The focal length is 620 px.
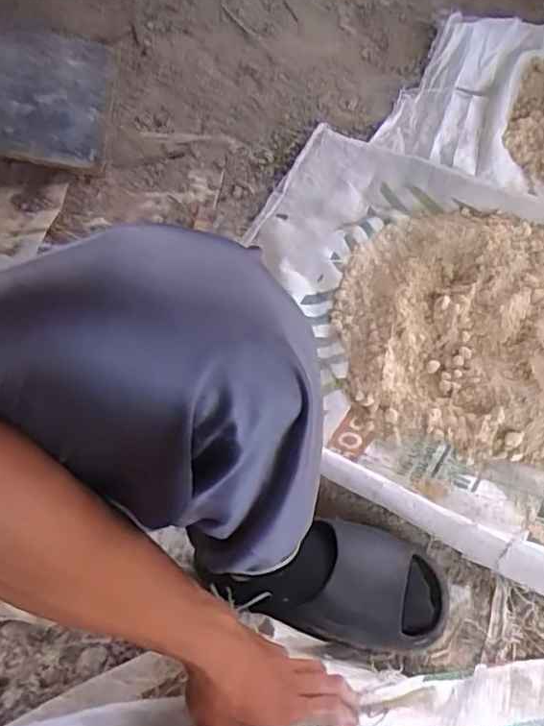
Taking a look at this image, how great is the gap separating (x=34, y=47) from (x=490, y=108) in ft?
2.30

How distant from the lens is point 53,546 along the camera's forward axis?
286 mm

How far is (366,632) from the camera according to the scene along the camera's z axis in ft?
1.92

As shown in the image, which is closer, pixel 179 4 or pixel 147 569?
pixel 147 569

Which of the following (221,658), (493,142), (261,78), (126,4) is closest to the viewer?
(221,658)

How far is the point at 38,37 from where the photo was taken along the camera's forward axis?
3.304 feet

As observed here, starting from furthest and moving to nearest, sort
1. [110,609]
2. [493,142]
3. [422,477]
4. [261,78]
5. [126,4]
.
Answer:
[126,4] → [261,78] → [493,142] → [422,477] → [110,609]

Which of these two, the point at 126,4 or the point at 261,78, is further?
the point at 126,4

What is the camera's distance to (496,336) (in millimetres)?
725

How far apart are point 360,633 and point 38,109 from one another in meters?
0.84

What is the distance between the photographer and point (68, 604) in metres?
0.32

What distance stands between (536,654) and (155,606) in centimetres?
41.4

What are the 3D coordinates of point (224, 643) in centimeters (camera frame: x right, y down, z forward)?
(-2.8, 18.4, 42.2)

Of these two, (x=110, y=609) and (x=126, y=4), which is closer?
(x=110, y=609)

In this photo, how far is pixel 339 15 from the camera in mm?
1111

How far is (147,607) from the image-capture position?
0.35 m

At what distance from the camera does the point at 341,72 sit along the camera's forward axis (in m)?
1.03

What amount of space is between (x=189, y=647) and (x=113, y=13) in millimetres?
1112

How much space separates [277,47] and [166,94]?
208 millimetres

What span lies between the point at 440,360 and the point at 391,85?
1.727 ft

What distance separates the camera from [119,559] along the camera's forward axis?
0.32 m

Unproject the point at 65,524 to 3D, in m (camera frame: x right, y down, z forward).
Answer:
(-0.086, 0.070, 0.288)

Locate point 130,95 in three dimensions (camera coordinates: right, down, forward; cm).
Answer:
(-21.8, -43.1, 104.7)
